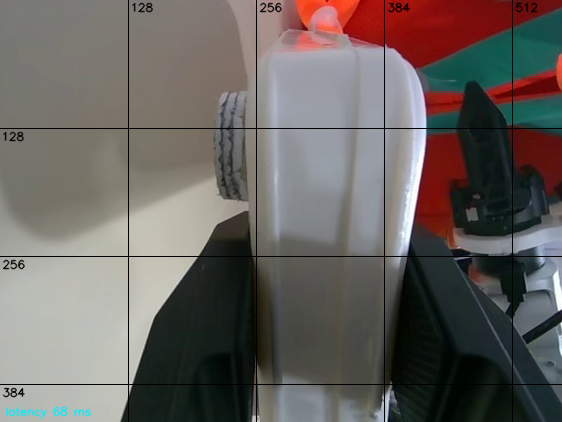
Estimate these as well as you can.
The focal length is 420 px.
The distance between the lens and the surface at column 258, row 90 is 6.2 centimetres.
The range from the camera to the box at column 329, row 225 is 6.4 centimetres.
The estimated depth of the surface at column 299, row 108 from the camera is 6.1 centimetres.
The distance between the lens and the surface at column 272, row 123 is 6.1 centimetres.
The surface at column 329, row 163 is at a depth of 6.2 centimetres.
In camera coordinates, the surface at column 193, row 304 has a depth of 6.2 centimetres.
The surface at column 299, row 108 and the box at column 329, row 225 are 1.8 centimetres apart.
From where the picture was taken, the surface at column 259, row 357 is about 7.4 centimetres away.
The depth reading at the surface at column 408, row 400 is 6.8 centimetres.
